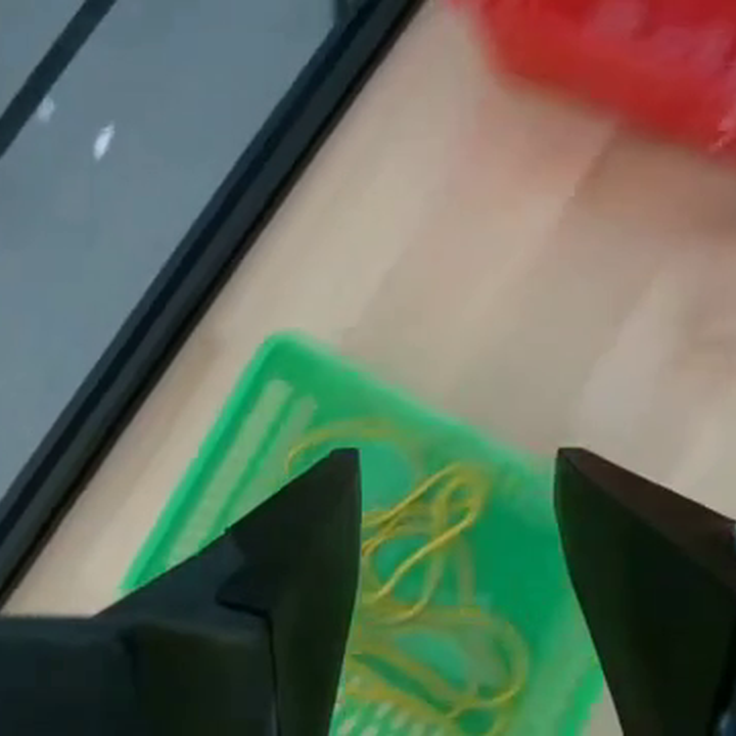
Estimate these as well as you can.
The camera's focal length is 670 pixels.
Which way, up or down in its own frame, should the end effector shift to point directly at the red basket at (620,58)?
Up.
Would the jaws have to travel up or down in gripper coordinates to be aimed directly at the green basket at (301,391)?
Down.
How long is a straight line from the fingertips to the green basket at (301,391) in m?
approx 0.160 meters
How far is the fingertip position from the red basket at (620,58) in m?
Approximately 0.202 meters.
